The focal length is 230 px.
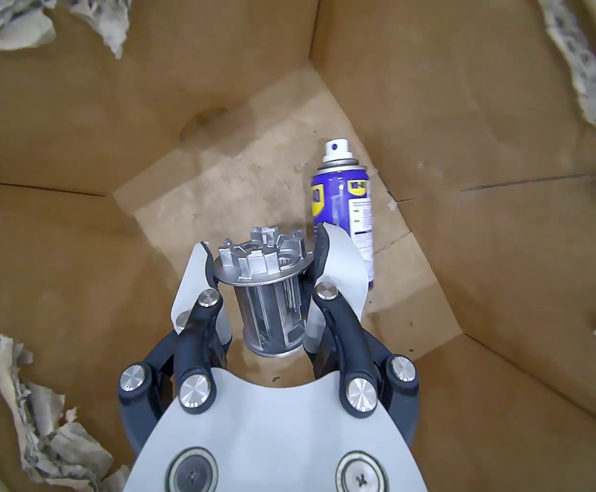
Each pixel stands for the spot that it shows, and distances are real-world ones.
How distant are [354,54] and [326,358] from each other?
0.17 metres

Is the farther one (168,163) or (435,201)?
(168,163)

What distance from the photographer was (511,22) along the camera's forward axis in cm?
6.1

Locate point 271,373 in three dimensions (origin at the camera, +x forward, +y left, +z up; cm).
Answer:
(22.8, 2.8, -12.6)

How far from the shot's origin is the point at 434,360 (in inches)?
8.50

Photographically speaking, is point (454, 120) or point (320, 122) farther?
point (320, 122)

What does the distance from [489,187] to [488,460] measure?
0.526 feet

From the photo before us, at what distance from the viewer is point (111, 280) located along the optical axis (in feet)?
0.49

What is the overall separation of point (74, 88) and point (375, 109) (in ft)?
0.55

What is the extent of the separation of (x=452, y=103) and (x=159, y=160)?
215 mm

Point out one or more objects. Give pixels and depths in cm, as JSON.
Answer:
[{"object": "blue spray can", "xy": [347, 201], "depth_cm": 16.3}]

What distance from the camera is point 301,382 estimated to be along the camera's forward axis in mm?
230

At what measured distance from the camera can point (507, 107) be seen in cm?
8.1

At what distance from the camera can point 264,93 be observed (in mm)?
192

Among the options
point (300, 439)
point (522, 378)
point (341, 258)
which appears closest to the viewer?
point (300, 439)

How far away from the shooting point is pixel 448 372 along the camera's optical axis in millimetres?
197

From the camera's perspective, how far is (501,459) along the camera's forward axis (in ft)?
0.41

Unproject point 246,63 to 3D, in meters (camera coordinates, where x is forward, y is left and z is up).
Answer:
(0.143, 0.035, 0.122)
